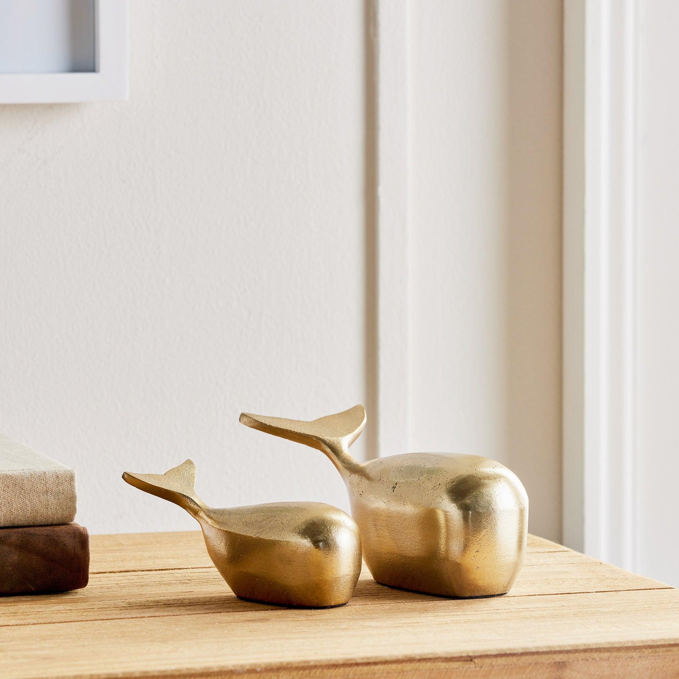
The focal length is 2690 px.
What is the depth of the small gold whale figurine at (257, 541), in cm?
159.1
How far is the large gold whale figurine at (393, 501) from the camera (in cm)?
161.1
